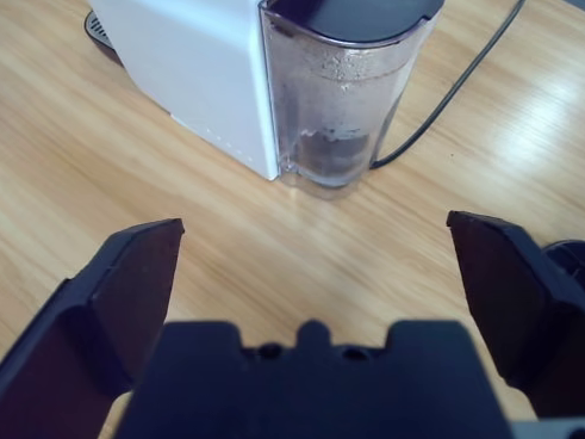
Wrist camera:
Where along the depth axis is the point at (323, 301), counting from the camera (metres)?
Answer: 0.285 metres
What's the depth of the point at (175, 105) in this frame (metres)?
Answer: 0.333 metres
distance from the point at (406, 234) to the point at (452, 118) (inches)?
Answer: 5.5 inches
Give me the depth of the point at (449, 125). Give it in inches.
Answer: 13.9 inches
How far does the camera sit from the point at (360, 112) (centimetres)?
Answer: 21.7 centimetres
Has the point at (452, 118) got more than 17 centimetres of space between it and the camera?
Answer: yes
